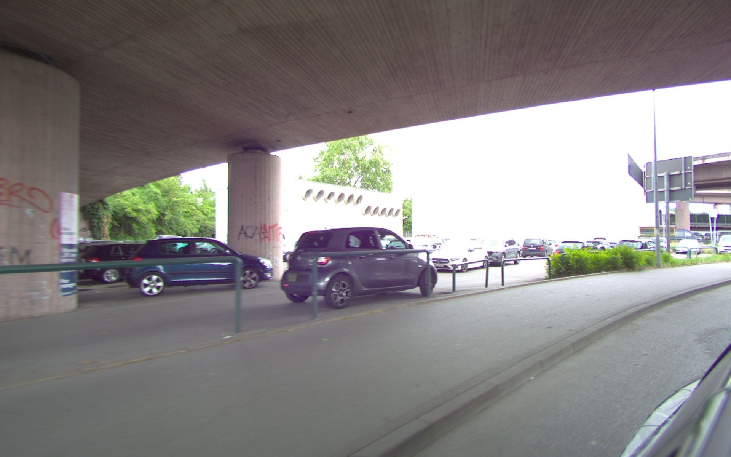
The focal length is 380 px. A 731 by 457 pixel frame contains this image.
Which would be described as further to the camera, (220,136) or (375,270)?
(220,136)

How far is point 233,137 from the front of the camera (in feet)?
43.3

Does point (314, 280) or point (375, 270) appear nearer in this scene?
point (314, 280)

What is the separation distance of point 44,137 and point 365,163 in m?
50.2

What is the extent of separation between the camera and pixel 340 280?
6.92 metres

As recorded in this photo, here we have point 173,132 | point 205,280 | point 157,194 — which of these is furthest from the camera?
point 157,194

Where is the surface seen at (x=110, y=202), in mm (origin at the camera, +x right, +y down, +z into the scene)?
(-26610, -2256, 40279)

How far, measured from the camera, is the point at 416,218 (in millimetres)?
71672

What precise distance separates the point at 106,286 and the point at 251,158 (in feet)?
21.3

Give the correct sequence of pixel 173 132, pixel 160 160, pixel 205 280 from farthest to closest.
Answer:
pixel 160 160, pixel 173 132, pixel 205 280

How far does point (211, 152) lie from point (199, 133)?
2331 mm

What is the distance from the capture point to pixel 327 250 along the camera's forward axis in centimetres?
631

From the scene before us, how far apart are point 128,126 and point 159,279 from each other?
16.5 feet

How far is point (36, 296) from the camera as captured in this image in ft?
22.9

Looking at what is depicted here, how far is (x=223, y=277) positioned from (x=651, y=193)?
20567 millimetres

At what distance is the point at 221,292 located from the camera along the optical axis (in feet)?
32.1

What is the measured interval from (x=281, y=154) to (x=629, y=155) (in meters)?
52.8

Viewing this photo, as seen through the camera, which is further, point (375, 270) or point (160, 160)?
point (160, 160)

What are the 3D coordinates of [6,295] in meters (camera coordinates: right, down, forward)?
(-6.24, 1.21, 6.66)

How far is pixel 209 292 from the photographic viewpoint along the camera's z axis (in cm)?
991

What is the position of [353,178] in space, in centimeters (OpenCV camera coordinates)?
(-114, -698, 5922)

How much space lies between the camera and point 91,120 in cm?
1121

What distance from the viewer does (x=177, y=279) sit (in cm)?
1002
